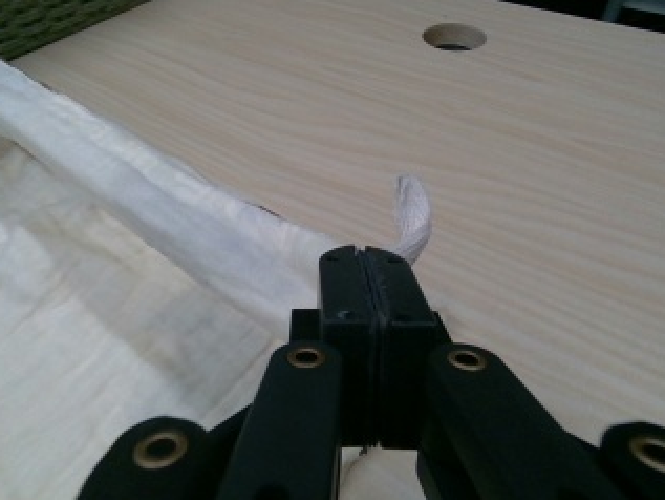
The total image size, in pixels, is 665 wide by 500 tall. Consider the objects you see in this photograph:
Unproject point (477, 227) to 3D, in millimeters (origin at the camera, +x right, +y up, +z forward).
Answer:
(72, 11, 229)

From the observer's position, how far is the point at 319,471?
1.95 inches

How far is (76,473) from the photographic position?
157mm

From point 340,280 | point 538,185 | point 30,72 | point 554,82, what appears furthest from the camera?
point 30,72

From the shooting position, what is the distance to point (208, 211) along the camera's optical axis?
15.0cm

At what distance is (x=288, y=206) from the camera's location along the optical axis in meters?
0.243

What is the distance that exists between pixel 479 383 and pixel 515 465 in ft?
0.050

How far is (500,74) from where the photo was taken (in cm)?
32.6

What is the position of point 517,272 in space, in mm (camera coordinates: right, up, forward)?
(84, -10, 211)

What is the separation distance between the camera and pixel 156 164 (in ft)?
0.540

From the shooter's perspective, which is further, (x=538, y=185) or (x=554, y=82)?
(x=554, y=82)

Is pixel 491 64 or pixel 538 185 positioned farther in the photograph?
pixel 491 64

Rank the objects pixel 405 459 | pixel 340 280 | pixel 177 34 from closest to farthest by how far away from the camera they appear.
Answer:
1. pixel 340 280
2. pixel 405 459
3. pixel 177 34

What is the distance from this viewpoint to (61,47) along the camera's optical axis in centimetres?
38.0

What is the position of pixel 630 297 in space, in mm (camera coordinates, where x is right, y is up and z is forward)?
(128, -20, 201)

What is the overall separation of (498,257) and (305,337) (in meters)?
0.156

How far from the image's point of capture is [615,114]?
290 millimetres

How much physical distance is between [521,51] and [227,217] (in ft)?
0.980

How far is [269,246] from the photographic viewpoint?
0.138 meters

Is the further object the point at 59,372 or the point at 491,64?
the point at 491,64

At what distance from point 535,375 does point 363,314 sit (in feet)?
0.422

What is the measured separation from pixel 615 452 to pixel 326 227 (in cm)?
18.4

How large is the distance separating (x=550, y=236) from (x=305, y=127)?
157mm
